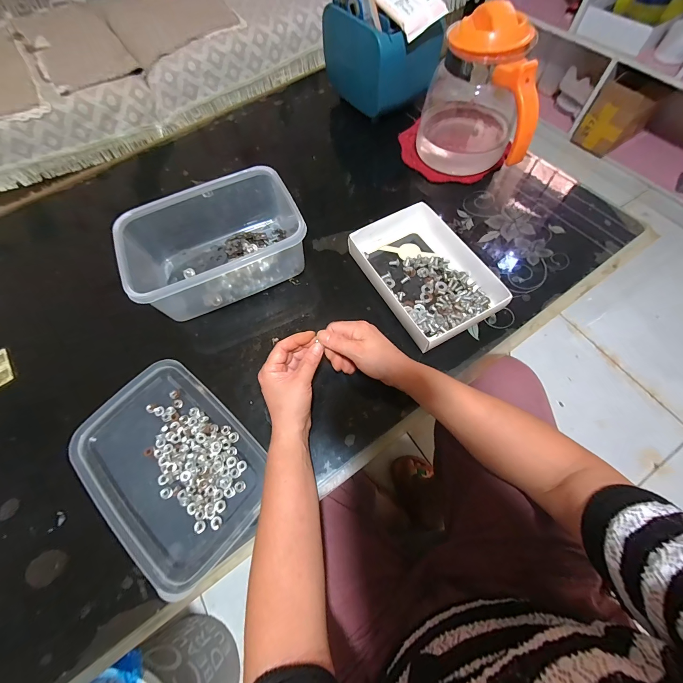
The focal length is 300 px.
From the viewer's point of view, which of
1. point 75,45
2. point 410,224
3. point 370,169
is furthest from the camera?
point 75,45

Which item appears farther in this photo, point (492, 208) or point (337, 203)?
point (337, 203)

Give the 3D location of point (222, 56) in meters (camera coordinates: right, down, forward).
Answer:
(-0.360, -0.859, 0.914)

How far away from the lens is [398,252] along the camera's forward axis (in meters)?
0.484

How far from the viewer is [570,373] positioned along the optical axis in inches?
33.13

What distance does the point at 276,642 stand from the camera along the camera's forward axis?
0.819ft

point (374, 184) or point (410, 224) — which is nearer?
point (410, 224)

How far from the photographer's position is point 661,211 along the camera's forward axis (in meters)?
1.126

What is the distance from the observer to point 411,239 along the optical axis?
49.6cm

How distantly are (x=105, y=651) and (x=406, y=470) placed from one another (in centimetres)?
57.6

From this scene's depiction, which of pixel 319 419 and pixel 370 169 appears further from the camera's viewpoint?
pixel 370 169

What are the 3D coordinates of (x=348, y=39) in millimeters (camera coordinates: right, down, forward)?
(13, -525, 526)

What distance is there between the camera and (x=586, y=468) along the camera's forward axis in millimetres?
293

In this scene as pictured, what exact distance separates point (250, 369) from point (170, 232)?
0.292m

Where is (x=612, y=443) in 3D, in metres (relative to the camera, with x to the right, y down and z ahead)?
(0.691, 0.262, 0.773)

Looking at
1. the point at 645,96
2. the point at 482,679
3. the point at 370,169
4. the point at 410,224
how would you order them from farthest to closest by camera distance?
the point at 645,96, the point at 370,169, the point at 410,224, the point at 482,679

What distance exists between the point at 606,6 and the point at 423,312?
1.388 metres

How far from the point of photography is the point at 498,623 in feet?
1.008

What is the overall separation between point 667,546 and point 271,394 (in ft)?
1.122

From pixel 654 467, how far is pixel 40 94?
1841mm

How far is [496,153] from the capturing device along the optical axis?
531 mm

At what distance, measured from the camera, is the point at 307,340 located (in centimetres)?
36.1

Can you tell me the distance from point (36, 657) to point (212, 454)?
9.55 inches
